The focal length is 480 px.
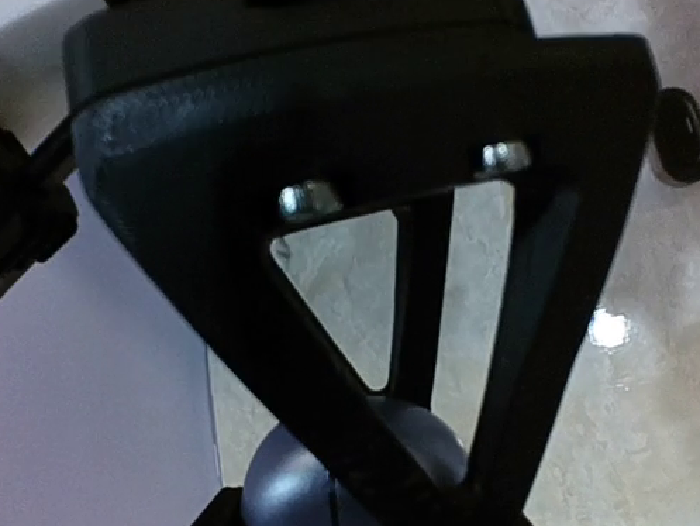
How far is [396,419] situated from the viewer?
7.8 centimetres

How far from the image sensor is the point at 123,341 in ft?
1.788

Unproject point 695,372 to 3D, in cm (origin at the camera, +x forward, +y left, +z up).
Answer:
(25.3, -22.6, -7.2)

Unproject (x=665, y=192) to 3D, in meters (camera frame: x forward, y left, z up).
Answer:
(0.276, -0.214, 0.048)

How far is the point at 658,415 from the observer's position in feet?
0.872

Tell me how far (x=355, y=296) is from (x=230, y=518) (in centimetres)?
37.0

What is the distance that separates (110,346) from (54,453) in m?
0.150

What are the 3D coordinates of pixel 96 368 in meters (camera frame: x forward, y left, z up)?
(0.512, 0.304, -0.126)

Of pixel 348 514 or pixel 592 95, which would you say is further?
pixel 348 514

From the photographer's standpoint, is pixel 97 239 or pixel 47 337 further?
pixel 97 239

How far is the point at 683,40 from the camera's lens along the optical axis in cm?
26.5

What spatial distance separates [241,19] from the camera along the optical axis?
0.121 ft

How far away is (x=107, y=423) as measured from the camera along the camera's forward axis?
507 mm

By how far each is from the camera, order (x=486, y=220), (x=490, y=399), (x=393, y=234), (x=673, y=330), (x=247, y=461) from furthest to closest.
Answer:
(x=247, y=461) > (x=393, y=234) > (x=486, y=220) > (x=673, y=330) > (x=490, y=399)

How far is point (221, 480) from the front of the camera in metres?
0.579

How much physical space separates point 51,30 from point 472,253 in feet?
1.145

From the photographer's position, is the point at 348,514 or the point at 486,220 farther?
the point at 486,220

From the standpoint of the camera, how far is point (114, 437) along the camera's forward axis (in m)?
0.509

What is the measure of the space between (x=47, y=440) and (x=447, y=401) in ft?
1.438

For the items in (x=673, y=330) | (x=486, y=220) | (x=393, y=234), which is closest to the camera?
(x=673, y=330)

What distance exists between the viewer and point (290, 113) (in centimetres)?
3.9

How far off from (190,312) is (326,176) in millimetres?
19
